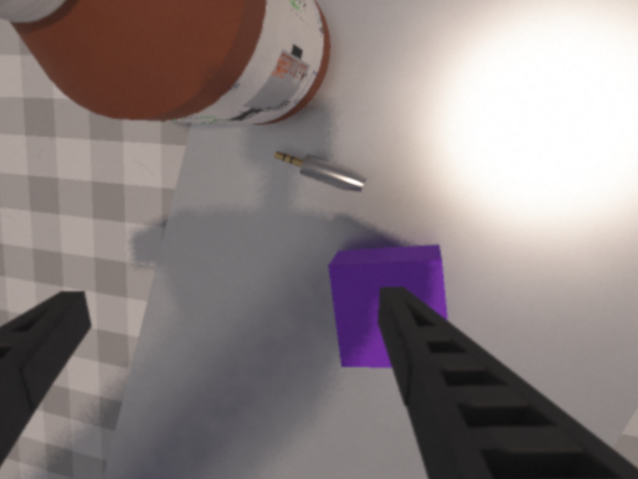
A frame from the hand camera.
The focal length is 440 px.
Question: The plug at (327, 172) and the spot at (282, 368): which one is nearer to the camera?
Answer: The plug at (327, 172).

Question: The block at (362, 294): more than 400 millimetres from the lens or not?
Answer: No.

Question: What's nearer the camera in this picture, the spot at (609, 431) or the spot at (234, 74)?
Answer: The spot at (234, 74).

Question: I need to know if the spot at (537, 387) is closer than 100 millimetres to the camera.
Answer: No.

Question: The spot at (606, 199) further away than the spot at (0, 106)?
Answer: No.

